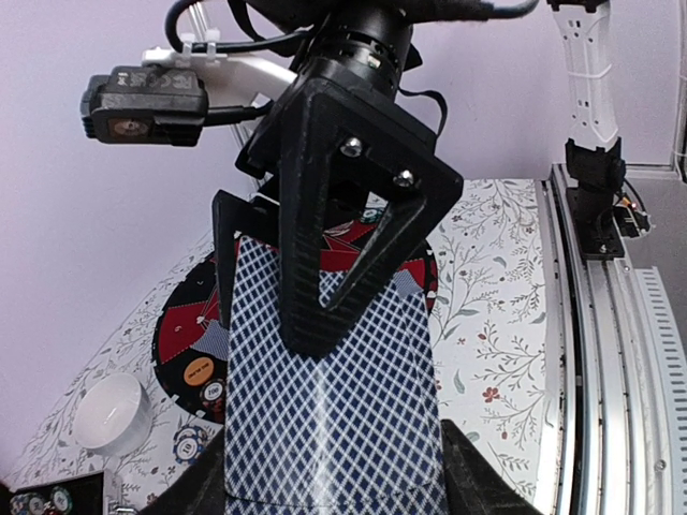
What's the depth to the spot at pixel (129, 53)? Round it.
23 inches
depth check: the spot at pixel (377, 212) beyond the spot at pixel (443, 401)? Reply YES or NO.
YES
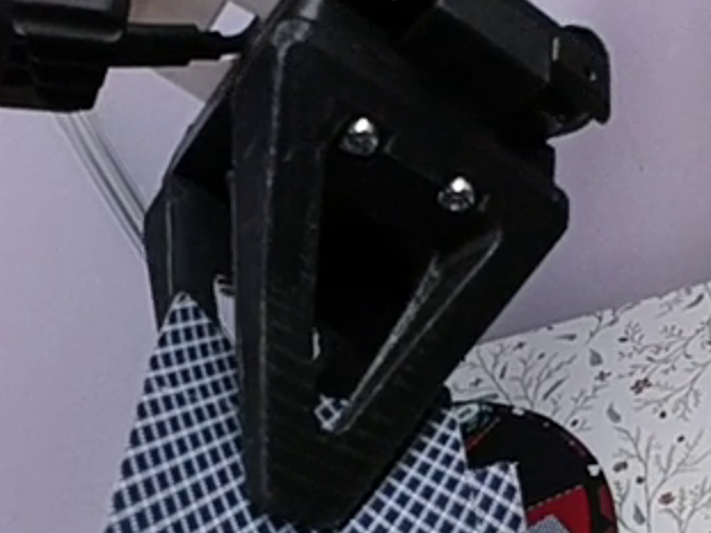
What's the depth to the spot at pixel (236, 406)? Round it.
5 inches
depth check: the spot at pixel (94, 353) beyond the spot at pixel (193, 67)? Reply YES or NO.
YES
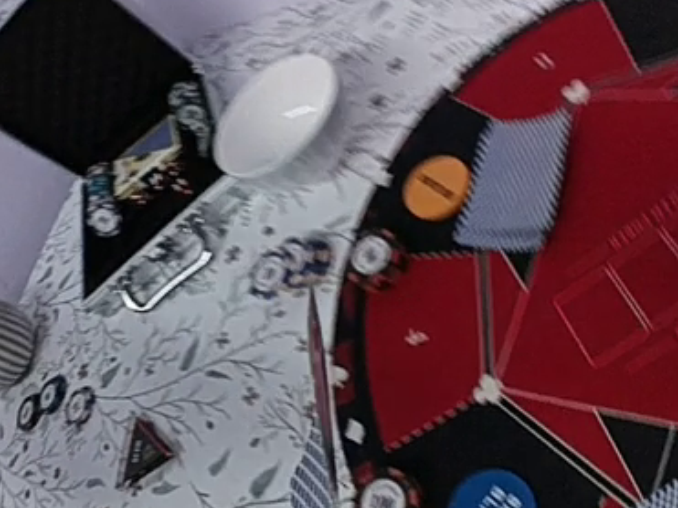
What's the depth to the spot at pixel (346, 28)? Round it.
23 inches
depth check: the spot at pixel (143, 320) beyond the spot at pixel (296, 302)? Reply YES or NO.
YES
